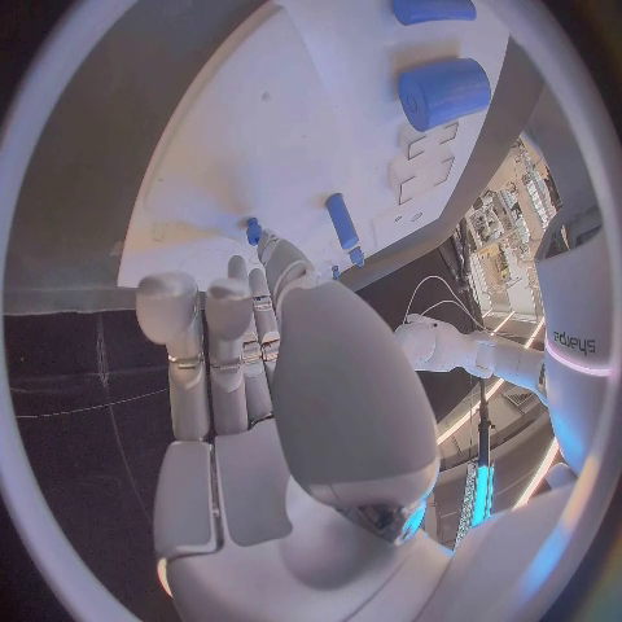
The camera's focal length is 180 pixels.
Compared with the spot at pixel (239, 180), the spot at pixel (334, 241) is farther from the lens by 14 cm.
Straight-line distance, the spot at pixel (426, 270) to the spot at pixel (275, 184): 79 cm.
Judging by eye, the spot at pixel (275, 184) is 12 cm from the camera.
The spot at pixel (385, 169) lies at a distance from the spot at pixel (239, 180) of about 14 cm.
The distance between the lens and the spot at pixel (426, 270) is 67 cm.
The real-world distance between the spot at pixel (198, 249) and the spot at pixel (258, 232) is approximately 7 cm.
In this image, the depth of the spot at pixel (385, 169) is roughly 14 cm.
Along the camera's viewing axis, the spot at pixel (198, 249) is 15 cm out.
